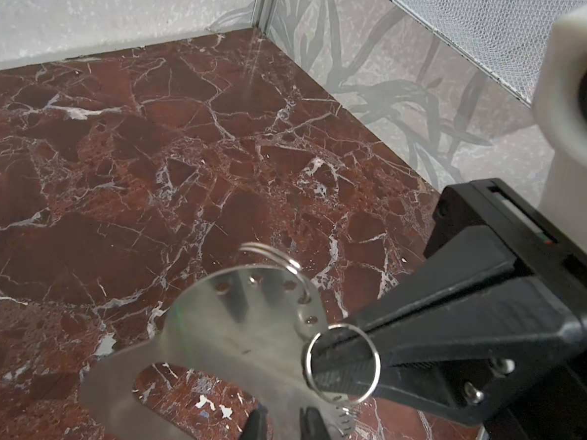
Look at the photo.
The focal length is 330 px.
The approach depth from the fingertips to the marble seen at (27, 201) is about 11 inches.
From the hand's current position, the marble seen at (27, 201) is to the left.
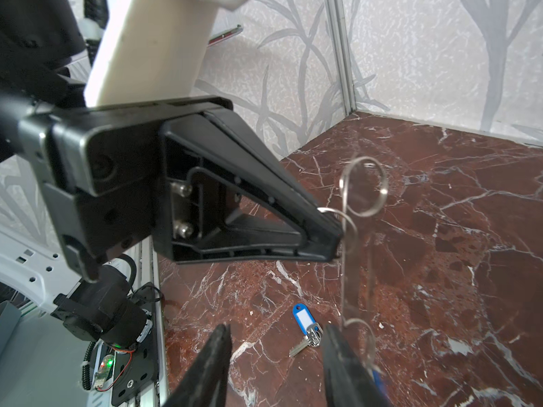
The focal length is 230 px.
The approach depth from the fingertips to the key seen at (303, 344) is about 5 inches.
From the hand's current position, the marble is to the right.
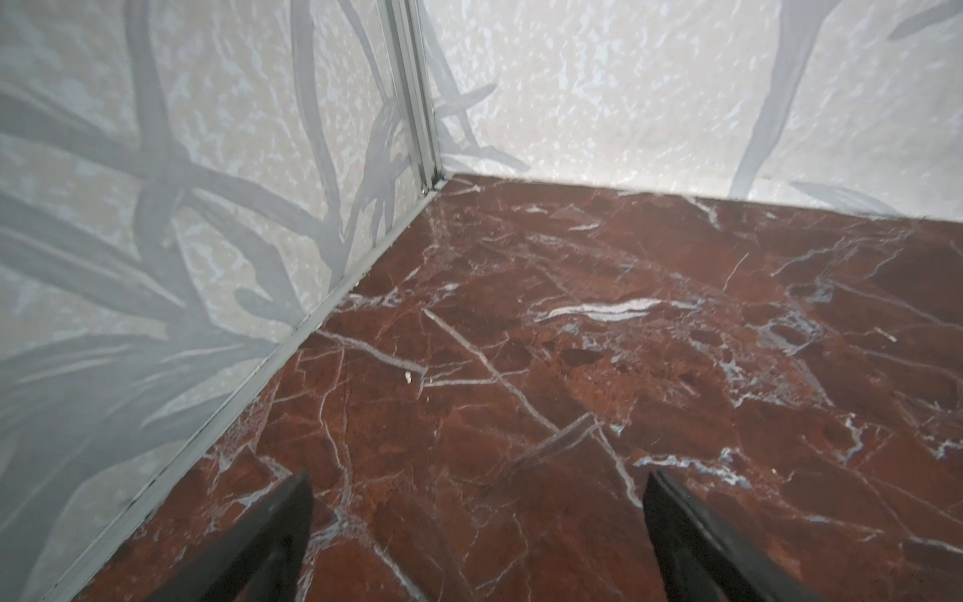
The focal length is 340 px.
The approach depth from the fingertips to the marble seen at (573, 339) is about 6 inches.
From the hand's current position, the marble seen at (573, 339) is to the right.
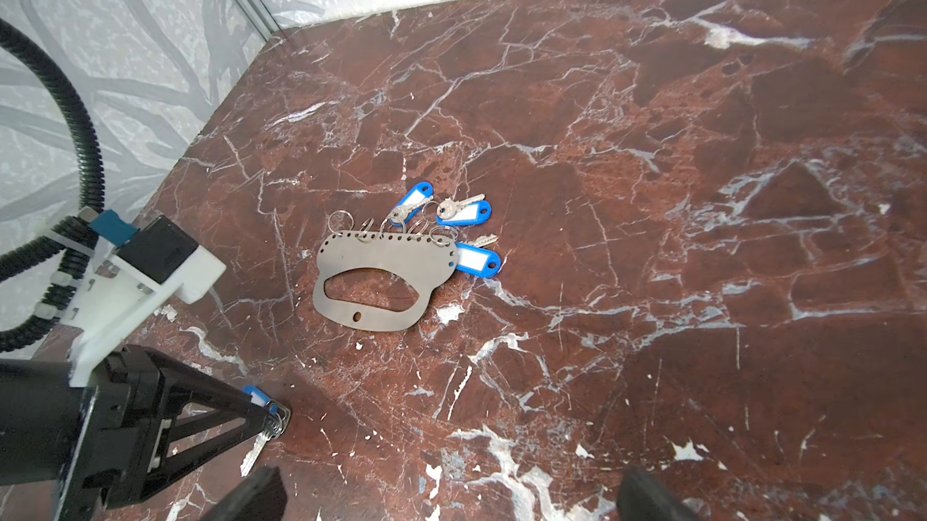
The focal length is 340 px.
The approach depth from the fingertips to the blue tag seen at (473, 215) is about 8 inches.
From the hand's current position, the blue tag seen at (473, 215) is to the right.
